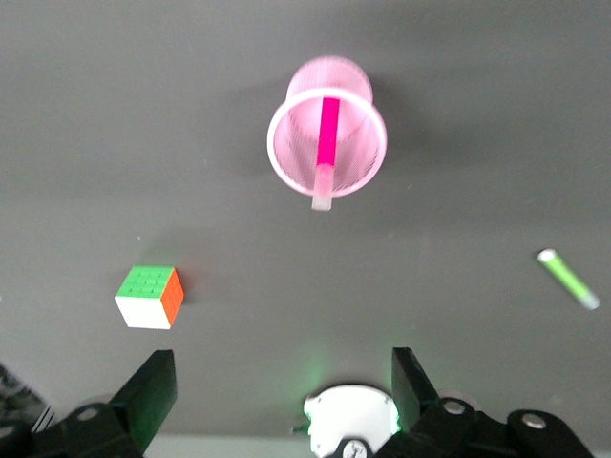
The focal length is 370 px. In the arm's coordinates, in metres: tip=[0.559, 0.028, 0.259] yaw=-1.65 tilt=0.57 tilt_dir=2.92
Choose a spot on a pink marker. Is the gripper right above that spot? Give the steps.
Pink marker: pixel (329, 116)
Where the gripper would land: (315, 159)
Offset right in the image ≈ 0.013 m
Offset up in the image ≈ 0.041 m
Image right, in the arm's axes = (cos(yaw), sin(yaw)) = (cos(-1.65), sin(-1.65)) = (-0.079, -0.997)
Image up, in the arm's axes = (-sin(yaw), cos(yaw)) = (0.997, -0.079)
Move = offset right × image right + offset up × image up = 0.013 × (-0.079, -0.997) + 0.041 × (0.997, -0.079) = (0.040, -0.016) m
New position = tip + move = (0.559, 0.028) + (0.040, -0.016) = (0.599, 0.012) m
Distance to move = √(0.040² + (-0.016)²) = 0.043 m
Lined up (within 0.02 m)? 0.043 ≥ 0.02, so no
